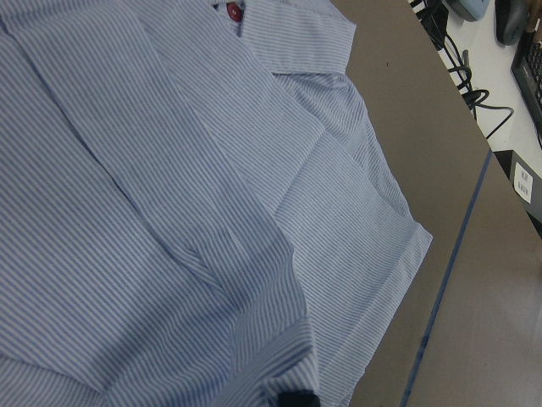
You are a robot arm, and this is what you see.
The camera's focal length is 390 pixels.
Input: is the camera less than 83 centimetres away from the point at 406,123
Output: Yes
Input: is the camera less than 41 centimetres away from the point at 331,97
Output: Yes
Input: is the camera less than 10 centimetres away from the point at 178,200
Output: No
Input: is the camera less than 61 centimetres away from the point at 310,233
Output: Yes
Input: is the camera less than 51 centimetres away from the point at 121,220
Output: Yes
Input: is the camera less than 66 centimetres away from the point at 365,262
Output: Yes
